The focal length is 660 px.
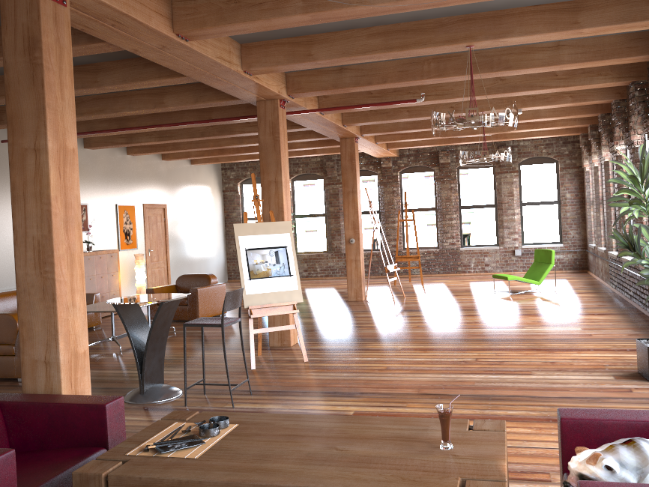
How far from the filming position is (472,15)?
241 inches

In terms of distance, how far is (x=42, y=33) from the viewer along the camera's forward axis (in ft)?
12.9

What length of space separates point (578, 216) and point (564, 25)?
10.9 metres

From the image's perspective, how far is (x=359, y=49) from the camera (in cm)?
640

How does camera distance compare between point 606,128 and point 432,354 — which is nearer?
point 432,354

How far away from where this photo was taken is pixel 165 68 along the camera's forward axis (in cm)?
694

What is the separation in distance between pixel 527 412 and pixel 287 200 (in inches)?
167

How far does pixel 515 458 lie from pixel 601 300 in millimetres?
7660

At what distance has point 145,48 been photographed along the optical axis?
219 inches

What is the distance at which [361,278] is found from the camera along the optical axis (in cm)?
1251

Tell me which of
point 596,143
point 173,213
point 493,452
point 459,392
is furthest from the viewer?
point 173,213

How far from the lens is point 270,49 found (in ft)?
21.8

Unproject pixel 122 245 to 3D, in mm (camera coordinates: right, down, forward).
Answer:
(-4078, 37, 13360)

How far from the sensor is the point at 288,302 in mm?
7386

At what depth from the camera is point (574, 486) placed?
256 cm

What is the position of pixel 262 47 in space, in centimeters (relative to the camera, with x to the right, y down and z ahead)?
(-62, -198, 665)

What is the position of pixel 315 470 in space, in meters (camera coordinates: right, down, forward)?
(-0.04, 0.90, 2.66)

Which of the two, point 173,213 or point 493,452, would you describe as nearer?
point 493,452

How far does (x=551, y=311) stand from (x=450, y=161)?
7113 mm

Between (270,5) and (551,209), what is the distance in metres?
12.8

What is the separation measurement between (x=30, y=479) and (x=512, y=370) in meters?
4.61

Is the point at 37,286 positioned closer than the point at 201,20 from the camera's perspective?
Yes

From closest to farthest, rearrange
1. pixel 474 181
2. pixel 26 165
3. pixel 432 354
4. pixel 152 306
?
pixel 26 165 < pixel 432 354 < pixel 152 306 < pixel 474 181
